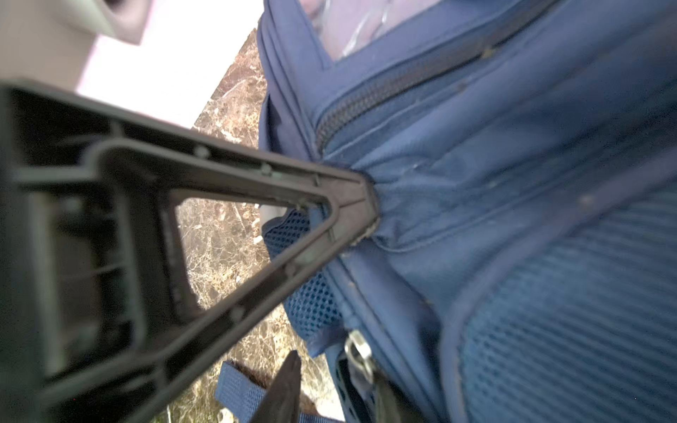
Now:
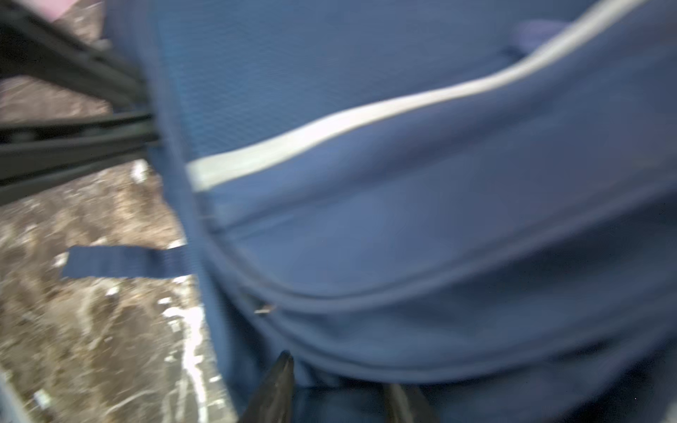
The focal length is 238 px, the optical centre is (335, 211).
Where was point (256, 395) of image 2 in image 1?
on the gripper
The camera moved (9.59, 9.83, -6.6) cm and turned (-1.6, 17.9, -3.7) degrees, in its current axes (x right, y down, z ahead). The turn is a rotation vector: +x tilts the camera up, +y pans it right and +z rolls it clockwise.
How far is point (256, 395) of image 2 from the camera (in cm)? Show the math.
In image 1: it moves with the camera, so can't triangulate
Estimated depth: about 6.7 cm
